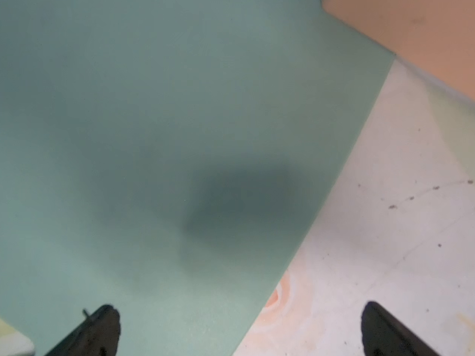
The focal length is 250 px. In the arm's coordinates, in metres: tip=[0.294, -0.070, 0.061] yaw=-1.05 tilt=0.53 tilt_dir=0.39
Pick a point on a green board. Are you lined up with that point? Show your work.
Green board: pixel (133, 91)
Where the gripper would land: (235, 252)
Gap right in the picture ≈ -0.060 m
Gap up in the picture ≈ 0.088 m
Picture right, in the arm's axes = (cos(yaw), sin(yaw)) = (cos(-1.05), sin(-1.05)) = (0.498, -0.867)
Picture up, in the arm's axes = (-sin(yaw), cos(yaw)) = (0.867, 0.498)
Move = gap right × picture right + gap up × picture up = -0.060 × (0.498, -0.867) + 0.088 × (0.867, 0.498) = (0.046, 0.096) m
Goal = tip + move = (0.294, -0.070) + (0.046, 0.096) = (0.340, 0.026) m
Distance to move = √(0.046² + 0.096²) = 0.106 m
Lined up (within 0.02 m)? 0.106 ≥ 0.02, so no
